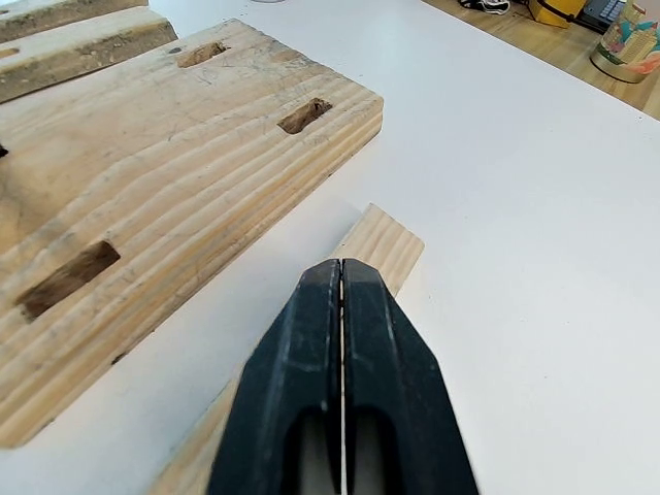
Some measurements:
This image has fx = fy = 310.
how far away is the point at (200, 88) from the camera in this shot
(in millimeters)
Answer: 172
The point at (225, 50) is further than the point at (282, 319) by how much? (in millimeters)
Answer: 127
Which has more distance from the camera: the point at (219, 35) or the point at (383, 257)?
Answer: point at (219, 35)
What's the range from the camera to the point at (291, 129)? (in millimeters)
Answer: 171
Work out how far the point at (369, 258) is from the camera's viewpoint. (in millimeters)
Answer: 141
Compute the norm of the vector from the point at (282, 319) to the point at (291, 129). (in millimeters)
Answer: 133
